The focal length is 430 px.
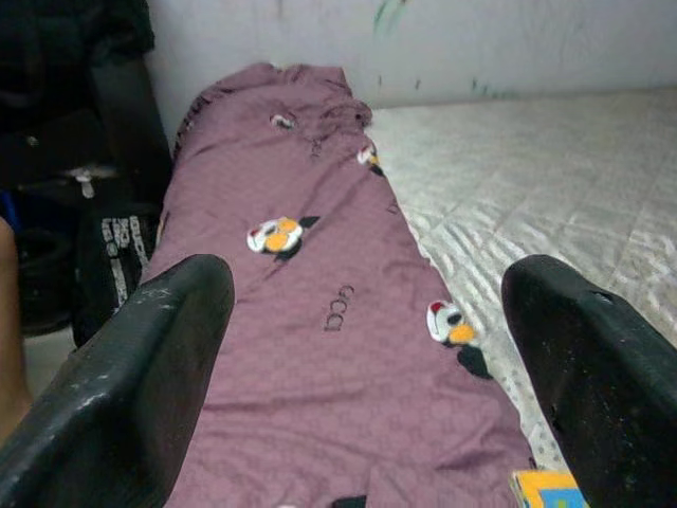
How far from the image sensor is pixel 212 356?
9.1 cm

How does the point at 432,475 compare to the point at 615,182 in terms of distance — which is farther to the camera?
the point at 615,182

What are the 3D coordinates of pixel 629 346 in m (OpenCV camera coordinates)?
(0.042, 0.014, 0.062)

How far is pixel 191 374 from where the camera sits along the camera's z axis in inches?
3.07

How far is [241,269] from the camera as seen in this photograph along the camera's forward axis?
66.6 centimetres

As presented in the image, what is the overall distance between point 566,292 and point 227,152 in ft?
3.129

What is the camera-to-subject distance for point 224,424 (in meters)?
0.444

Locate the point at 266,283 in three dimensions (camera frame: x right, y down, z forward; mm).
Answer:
(-112, 44, 637)

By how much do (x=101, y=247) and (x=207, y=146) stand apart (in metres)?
0.347

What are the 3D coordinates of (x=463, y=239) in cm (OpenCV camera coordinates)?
(20.9, -2.3, 73.4)

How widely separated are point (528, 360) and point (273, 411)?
0.407 metres

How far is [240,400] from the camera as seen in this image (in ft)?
1.532

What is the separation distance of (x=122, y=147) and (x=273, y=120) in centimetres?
35.4

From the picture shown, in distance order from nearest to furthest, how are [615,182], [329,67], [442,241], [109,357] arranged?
[109,357] → [442,241] → [615,182] → [329,67]

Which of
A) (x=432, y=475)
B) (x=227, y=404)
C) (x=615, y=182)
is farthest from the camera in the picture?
(x=615, y=182)

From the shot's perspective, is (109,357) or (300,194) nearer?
(109,357)

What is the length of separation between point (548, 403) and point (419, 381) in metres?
0.406

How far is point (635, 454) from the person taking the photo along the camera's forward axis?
0.060 meters

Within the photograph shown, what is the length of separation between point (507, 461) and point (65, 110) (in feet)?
3.286

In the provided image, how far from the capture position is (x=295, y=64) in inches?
48.30

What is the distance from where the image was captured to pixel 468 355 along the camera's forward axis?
50.5cm

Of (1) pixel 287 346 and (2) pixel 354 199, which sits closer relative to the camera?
(1) pixel 287 346

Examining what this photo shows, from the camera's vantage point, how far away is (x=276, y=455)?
41.4 centimetres
